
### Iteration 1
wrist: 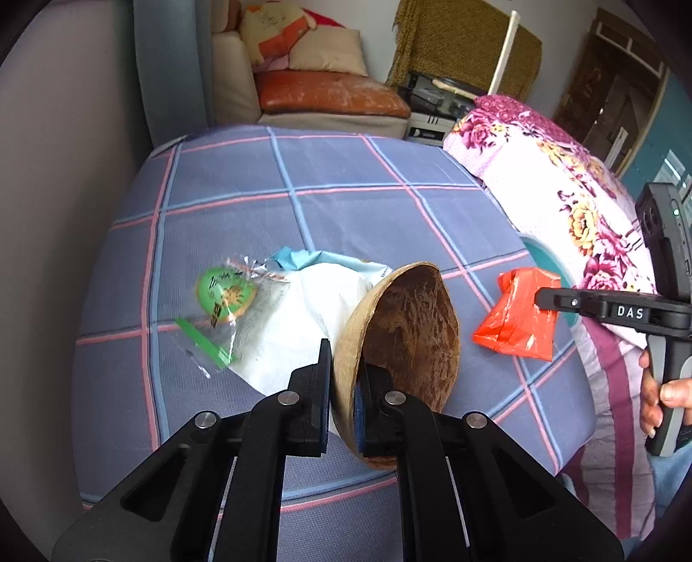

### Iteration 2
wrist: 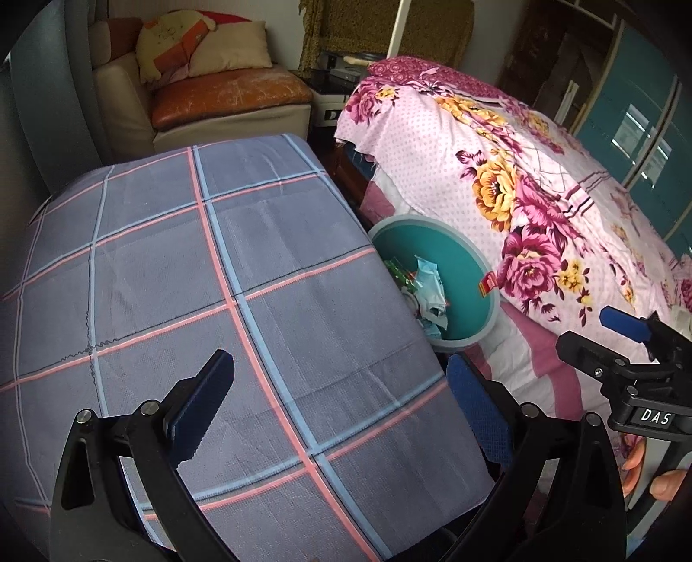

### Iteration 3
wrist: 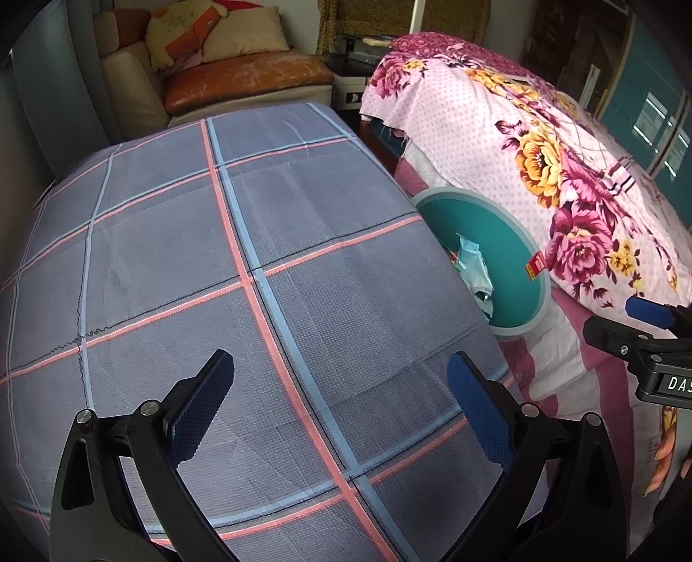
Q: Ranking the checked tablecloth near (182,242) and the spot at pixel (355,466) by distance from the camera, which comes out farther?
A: The checked tablecloth near (182,242).
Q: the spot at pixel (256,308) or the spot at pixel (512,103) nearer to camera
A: The spot at pixel (256,308).
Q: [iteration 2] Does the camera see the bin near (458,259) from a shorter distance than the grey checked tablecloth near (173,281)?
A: No.
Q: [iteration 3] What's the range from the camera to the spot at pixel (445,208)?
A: 378 millimeters.
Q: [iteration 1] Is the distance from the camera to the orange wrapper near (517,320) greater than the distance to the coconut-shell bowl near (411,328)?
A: Yes.
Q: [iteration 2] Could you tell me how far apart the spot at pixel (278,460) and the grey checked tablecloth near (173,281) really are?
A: 198 millimeters.
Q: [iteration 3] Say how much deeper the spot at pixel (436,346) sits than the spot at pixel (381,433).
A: 32 millimeters.
